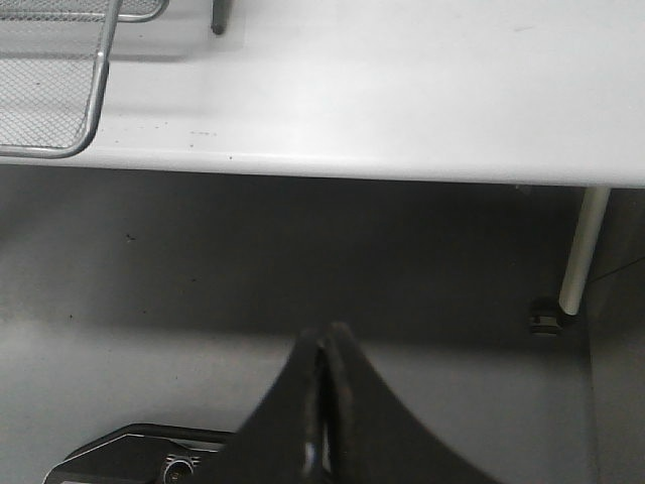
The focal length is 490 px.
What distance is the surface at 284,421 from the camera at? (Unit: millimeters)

Around 75 millimeters

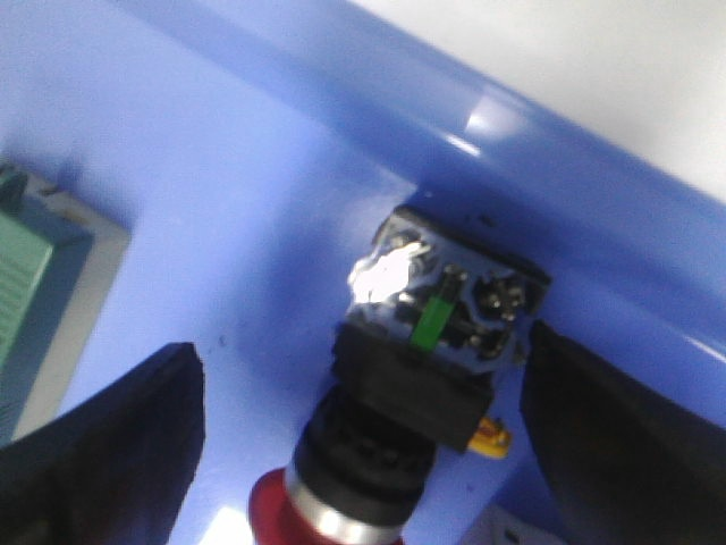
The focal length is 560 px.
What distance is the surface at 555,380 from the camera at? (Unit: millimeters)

Around 102 millimeters

